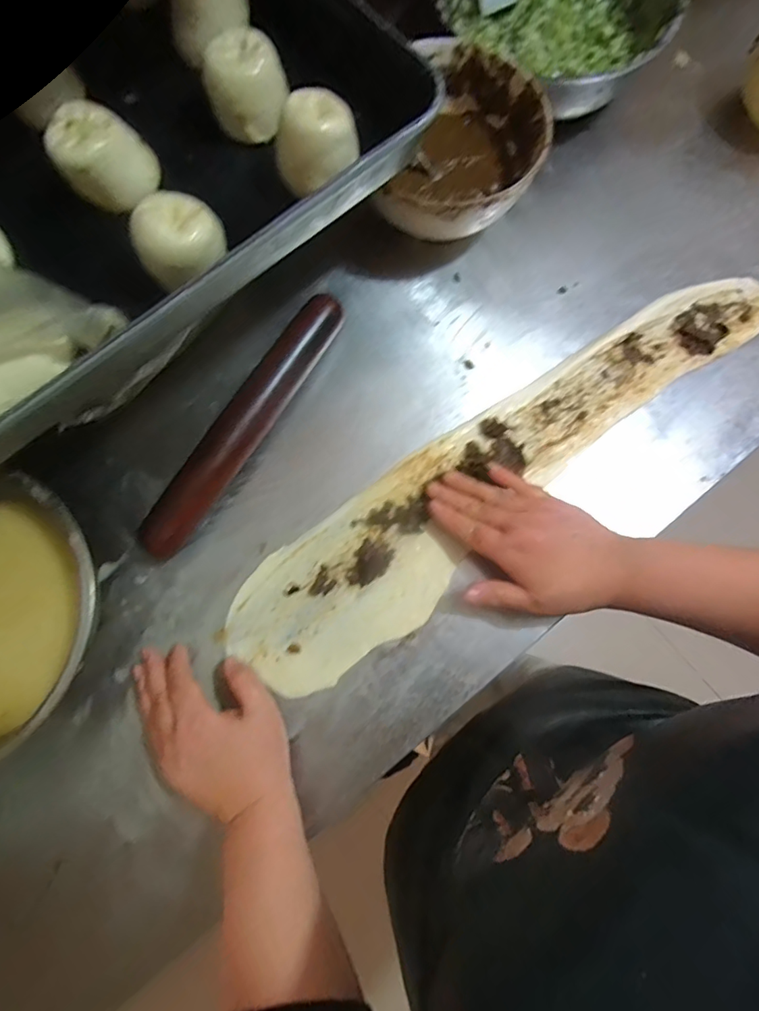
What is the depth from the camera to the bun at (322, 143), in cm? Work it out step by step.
Edge pixels: (305, 87), (305, 197)
Real size parallel to the image plane: about 7.9 cm
Size in pixels = 197 - 87 = 110 px
Focal length: about 490 px
Depth = focal length * real size / size in pixels = 490 * 7.9 / 110 = 35.2 cm
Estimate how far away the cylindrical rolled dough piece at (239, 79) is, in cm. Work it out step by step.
Edge pixels: (244, 26), (245, 144)
Real size parallel to the image plane: about 8.8 cm
Size in pixels = sqrt((245 - 244)^2 + (144 - 26)^2) = 118 px
Depth = focal length * real size / size in pixels = 490 * 8.8 / 118 = 36.5 cm
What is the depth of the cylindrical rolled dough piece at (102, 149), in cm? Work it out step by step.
Edge pixels: (59, 107), (141, 201)
Real size parallel to the image plane: about 9.0 cm
Size in pixels = sqrt((141 - 59)^2 + (201 - 107)^2) = 125 px
Depth = focal length * real size / size in pixels = 490 * 9.0 / 125 = 35.3 cm
